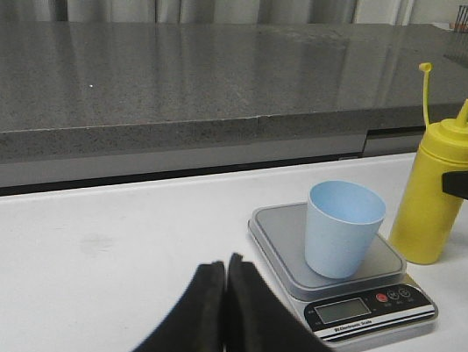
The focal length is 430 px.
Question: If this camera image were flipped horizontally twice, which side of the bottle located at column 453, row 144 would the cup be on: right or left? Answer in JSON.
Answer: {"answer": "left"}

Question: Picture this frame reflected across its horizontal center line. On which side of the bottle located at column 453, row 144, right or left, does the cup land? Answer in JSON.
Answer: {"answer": "left"}

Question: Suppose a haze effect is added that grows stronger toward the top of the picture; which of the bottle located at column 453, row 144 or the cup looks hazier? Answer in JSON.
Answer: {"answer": "the bottle"}

